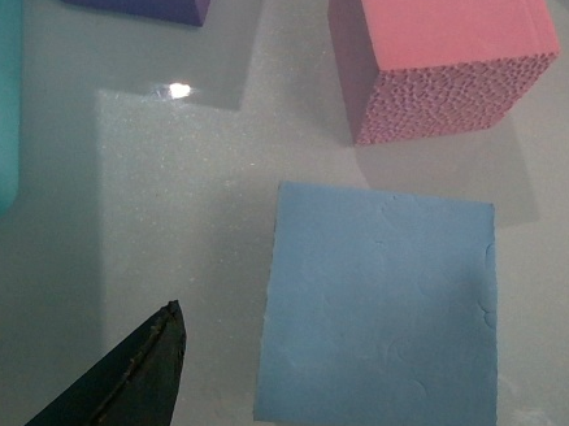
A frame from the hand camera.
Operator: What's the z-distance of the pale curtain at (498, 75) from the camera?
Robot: no pale curtain visible
